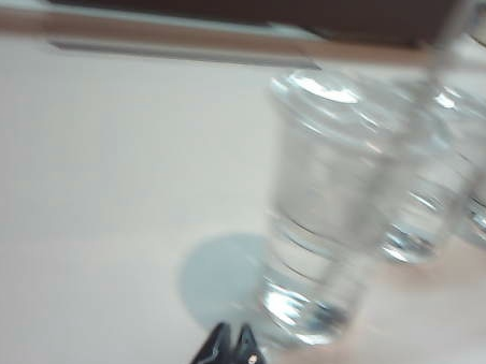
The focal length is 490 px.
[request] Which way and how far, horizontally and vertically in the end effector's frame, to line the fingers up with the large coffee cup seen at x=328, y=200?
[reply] 33 millimeters right / 73 millimeters down
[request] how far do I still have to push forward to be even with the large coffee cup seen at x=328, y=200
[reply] 152 millimeters
